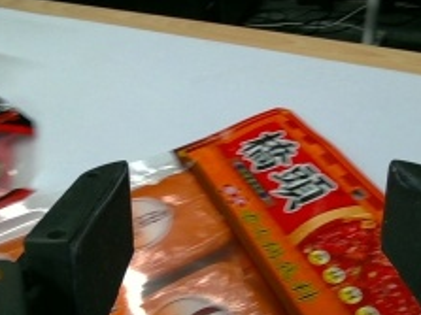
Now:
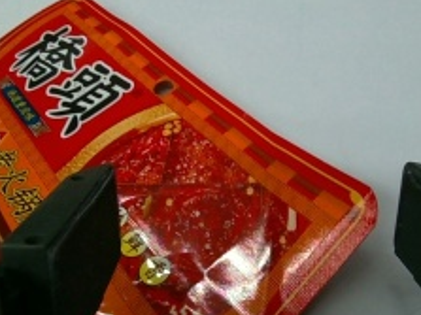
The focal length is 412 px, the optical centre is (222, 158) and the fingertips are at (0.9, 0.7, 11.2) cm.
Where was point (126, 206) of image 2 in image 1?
[339, 269]
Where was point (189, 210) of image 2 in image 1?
[387, 282]
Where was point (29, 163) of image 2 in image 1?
[268, 224]
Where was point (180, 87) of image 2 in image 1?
[370, 197]
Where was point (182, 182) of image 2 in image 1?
[379, 263]
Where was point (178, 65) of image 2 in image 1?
[368, 180]
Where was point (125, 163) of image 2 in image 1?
[336, 240]
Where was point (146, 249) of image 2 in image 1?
[359, 301]
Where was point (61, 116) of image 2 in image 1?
[283, 196]
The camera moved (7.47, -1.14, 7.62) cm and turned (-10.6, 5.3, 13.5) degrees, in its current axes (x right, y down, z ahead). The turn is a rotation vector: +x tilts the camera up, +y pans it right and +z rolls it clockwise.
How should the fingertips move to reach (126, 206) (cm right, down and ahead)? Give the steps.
Same point in image 1: (339, 269)
Lens distortion: small
With the camera's turn undone = (339, 269) rotated by (10.6, -5.3, -13.5) degrees = (309, 165)
Parallax in x = 309 − 126 = 183 px
Pixels from centre = 309 − 222 = 87 px
Depth = (focal length × move right − pixels from centre × move ahead) ÷ parallax = (412 × 7.47 − 87 × 7.62) ÷ 183 = (3077.64 − 662.94) ÷ 183 = 2414.7 ÷ 183 = 13.2 cm
Right of the camera = (x − centre x) × depth ÷ focal length = (126 − 222) × 13.2 ÷ 412 = -3.1 cm
Down from the camera = (y − centre y) × depth ÷ focal length = (206 − 158) × 13.2 ÷ 412 = 1.5 cm
From the fingertips = (right, down, depth) − fingertips = (-3.1, 1.5, 13.2) − (0.9, 0.7, 11.2) = (-4.0, 0.8, 2.0) cm
Between the fingers? no
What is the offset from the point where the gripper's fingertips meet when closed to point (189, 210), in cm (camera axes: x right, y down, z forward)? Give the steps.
Same point in image 1: (387, 282)
Lens distortion: small
With the camera's turn undone = (387, 282) rotated by (10.6, -5.3, -13.5) degrees = (354, 166)
Parallax in x = 354 − 189 = 165 px
Pixels from centre = 354 − 222 = 132 px
Depth = (focal length × move right − pixels from centre × move ahead) ÷ parallax = (412 × 7.47 − 132 × 7.62) ÷ 165 = (3077.64 − 1005.84) ÷ 165 = 2071.8 ÷ 165 = 12.6 cm
Right of the camera = (x − centre x) × depth ÷ focal length = (189 − 222) × 12.6 ÷ 412 = -1.0 cm
Down from the camera = (y − centre y) × depth ÷ focal length = (210 − 158) × 12.6 ÷ 412 = 1.6 cm
From the fingertips = (right, down, depth) − fingertips = (-1.0, 1.6, 12.6) − (0.9, 0.7, 11.2) = (-1.9, 0.9, 1.4) cm
Between the fingers? maybe
